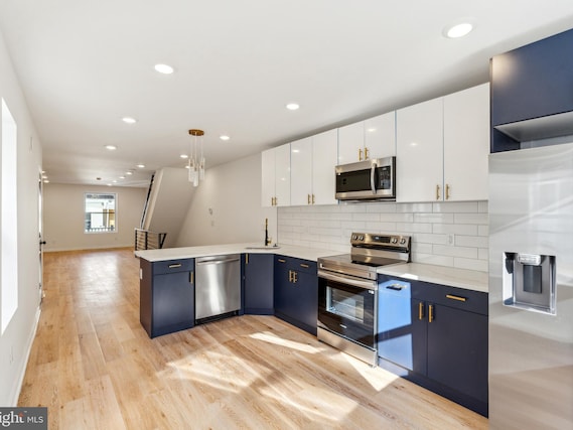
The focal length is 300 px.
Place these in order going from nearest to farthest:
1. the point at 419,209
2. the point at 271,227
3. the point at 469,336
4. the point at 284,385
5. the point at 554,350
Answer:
the point at 554,350 < the point at 469,336 < the point at 284,385 < the point at 419,209 < the point at 271,227

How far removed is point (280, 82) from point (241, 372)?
251 centimetres

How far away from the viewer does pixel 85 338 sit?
3476 millimetres

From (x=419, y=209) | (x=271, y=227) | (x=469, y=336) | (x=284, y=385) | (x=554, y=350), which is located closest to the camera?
(x=554, y=350)

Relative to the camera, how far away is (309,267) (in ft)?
11.4

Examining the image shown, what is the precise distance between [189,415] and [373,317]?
1.63 metres

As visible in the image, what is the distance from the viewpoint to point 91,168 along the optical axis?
24.6ft

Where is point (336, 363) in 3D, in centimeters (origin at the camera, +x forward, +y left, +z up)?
(283, -48, -139)

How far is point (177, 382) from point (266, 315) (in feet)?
5.56

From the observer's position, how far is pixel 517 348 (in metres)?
1.74

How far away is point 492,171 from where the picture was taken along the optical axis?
6.02 feet

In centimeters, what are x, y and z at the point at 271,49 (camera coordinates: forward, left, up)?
(202, 10, 110)

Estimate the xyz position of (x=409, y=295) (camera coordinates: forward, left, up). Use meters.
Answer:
(2.46, -1.02, -0.67)

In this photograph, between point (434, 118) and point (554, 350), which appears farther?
point (434, 118)

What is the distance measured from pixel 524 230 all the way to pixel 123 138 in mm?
4838

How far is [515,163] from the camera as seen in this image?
1751 mm

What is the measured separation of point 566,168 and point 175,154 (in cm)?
550

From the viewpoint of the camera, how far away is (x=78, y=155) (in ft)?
19.3

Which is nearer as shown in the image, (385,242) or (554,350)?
(554,350)

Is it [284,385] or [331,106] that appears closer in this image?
[284,385]

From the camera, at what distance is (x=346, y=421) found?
2038 mm

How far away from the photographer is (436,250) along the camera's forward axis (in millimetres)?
2826

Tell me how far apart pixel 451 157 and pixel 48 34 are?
114 inches
